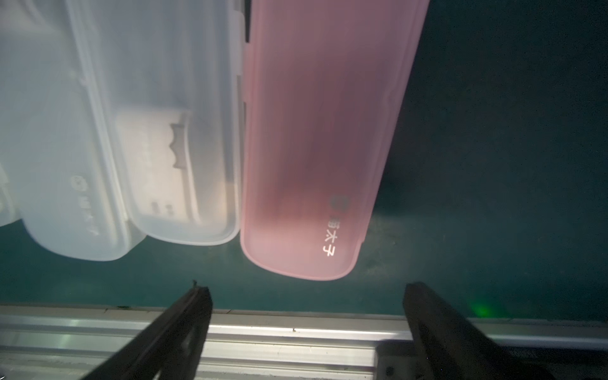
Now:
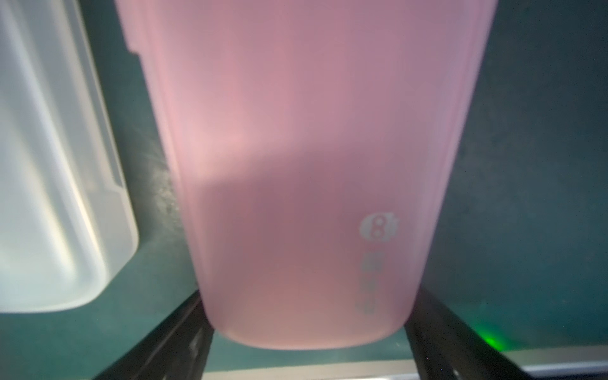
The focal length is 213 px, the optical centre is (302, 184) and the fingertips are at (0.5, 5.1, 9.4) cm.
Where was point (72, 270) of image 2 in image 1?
[225, 222]
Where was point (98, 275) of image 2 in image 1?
[236, 225]
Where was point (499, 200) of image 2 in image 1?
[467, 199]
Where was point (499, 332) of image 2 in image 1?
[490, 304]
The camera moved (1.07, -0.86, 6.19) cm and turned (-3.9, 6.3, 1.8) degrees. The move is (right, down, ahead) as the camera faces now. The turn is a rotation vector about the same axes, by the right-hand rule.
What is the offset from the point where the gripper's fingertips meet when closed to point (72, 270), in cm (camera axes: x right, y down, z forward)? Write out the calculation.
In image 1: (225, 222)
Lens distortion: small
With the camera's turn undone = (225, 222) rotated by (3.9, -6.3, -1.8) degrees = (199, 211)
Disparity in x = 199 − 72 = 127 px
Pixels from centre = 199 − 302 = -103 px
Depth = (focal length × move right − pixels from centre × move ahead) ÷ disparity = (213 × 1.07 − (-103) × 6.19) ÷ 127 = (227.91 − (-637.57)) ÷ 127 = 865.48 ÷ 127 = 6.8 cm
Right of the camera ≈ -7.4 cm
Down from the camera ≈ 2.6 cm
From the fingertips = (right, down, depth) − fingertips = (-7.4, 2.6, 6.8) − (0.5, 5.1, 9.4) = (-7.9, -2.5, -2.6) cm
Between the fingers? no
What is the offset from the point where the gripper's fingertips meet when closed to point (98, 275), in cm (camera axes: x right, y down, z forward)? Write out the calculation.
In image 1: (236, 225)
Lens distortion: small
With the camera's turn undone = (236, 225) rotated by (3.9, -6.3, -1.8) degrees = (211, 214)
Disparity in x = 211 − 98 = 113 px
Pixels from centre = 211 − 302 = -91 px
Depth = (focal length × move right − pixels from centre × move ahead) ÷ disparity = (213 × 1.07 − (-91) × 6.19) ÷ 113 = (227.91 − (-563.29)) ÷ 113 = 791.2 ÷ 113 = 7.0 cm
Right of the camera ≈ -6.7 cm
Down from the camera ≈ 2.8 cm
From the fingertips = (right, down, depth) − fingertips = (-6.7, 2.8, 7.0) − (0.5, 5.1, 9.4) = (-7.2, -2.3, -2.4) cm
Between the fingers? no
